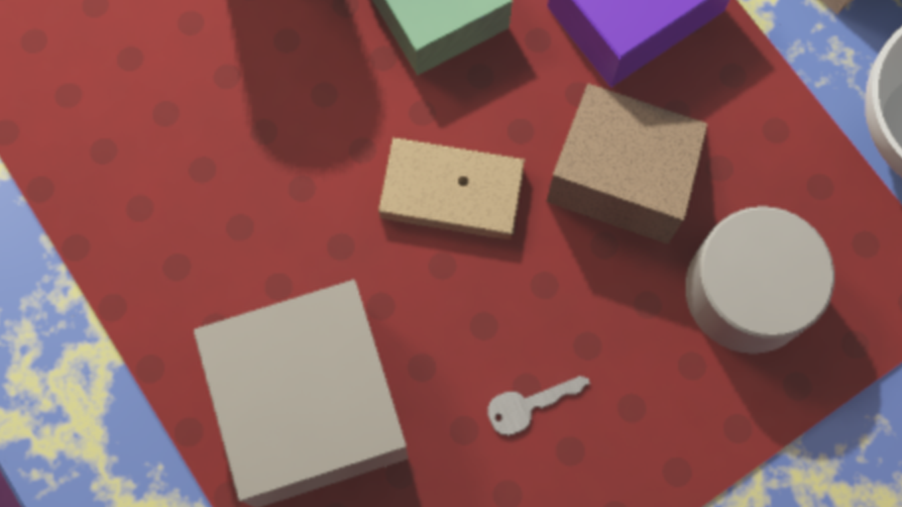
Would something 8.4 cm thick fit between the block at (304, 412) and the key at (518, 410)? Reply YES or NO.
NO
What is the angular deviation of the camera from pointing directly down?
Approx. 14°
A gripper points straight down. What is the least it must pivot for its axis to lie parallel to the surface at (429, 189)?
Approx. 90°
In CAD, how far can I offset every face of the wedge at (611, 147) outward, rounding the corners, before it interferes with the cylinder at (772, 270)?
Approx. 1.4 cm
